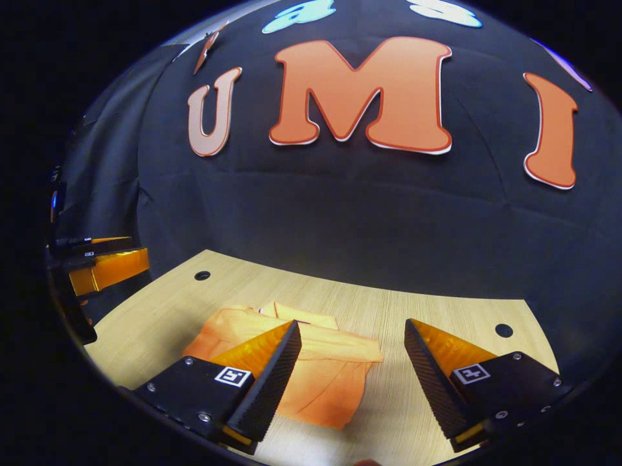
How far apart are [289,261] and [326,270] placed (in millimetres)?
103

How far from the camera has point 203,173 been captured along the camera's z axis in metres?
0.534

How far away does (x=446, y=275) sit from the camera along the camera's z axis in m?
0.375

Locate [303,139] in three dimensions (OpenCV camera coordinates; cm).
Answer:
(-2.1, -20.1, 36.0)

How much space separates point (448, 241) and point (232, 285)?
0.507m

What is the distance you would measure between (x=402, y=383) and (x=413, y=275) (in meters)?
0.270

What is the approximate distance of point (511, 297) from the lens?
1.032 ft

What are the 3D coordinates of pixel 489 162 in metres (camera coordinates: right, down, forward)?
(0.290, -0.142, 0.233)

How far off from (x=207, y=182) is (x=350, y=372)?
0.615 meters

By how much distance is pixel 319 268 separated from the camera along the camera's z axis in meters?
0.508

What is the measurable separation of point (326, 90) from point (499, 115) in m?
0.311

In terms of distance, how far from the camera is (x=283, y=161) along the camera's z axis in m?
0.405

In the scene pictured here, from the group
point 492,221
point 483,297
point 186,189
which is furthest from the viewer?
point 186,189

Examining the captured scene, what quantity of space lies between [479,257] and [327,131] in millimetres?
415

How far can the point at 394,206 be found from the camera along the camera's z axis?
1.163ft

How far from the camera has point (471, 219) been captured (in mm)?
297

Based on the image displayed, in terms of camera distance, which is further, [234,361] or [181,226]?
[181,226]

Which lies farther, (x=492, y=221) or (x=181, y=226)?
(x=181, y=226)

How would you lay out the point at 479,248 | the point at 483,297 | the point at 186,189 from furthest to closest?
the point at 186,189, the point at 483,297, the point at 479,248

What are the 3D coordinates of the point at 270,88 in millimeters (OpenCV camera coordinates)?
(-105, -344, 337)

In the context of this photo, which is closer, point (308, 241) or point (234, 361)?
point (234, 361)

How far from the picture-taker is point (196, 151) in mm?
511

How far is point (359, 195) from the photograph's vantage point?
37.4 centimetres
